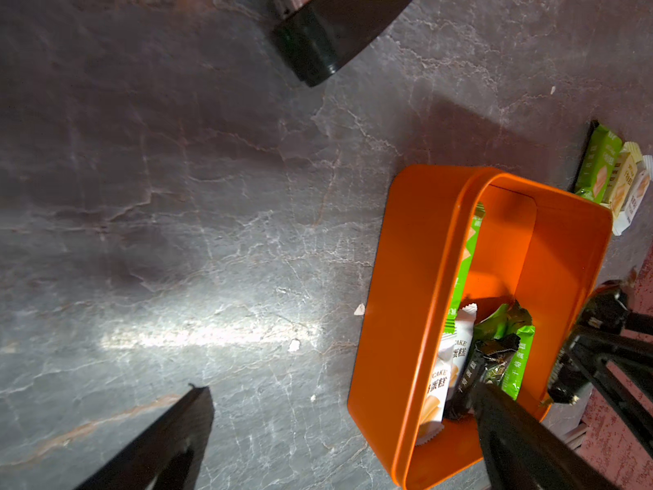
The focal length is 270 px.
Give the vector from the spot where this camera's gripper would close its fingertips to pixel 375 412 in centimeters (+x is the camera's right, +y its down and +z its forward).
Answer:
(2.5, 4.9, 7.8)

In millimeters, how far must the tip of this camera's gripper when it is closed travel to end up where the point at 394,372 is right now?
75

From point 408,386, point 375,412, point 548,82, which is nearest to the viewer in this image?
point 408,386

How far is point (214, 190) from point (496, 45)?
0.682ft

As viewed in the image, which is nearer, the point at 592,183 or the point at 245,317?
the point at 245,317

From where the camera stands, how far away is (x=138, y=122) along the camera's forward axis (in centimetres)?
11.3

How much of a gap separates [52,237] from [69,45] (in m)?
0.06

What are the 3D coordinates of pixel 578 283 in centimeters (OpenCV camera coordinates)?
(21.7, 3.1, 22.2)

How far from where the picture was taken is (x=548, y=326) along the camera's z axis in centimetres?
24.2

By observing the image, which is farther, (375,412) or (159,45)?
(375,412)

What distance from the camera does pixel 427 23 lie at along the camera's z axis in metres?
0.16

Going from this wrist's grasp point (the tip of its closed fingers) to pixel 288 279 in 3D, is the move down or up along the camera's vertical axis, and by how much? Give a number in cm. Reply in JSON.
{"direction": "up", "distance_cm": 3.2}

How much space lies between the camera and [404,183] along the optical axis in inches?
6.44

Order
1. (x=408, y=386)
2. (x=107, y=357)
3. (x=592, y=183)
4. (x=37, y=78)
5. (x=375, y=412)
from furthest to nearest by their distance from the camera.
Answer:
(x=592, y=183) → (x=375, y=412) → (x=408, y=386) → (x=107, y=357) → (x=37, y=78)

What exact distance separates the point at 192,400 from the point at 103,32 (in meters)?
0.12

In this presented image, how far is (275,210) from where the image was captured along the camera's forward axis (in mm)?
145

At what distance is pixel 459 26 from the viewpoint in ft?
0.55

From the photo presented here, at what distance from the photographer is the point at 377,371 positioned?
0.571 feet

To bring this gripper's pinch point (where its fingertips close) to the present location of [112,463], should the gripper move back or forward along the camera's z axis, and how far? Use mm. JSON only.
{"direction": "back", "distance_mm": 28}

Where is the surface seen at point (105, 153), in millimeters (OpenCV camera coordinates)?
(-84, -33, 111)

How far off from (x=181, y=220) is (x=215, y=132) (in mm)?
40

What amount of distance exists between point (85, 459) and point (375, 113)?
21.6 centimetres

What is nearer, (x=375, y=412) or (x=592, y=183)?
(x=375, y=412)

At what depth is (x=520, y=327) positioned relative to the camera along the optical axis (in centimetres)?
22.9

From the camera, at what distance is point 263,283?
0.499 feet

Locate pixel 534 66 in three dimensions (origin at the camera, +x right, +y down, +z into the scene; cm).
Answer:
(16.4, -13.2, 20.6)

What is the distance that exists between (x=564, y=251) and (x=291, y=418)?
261 millimetres
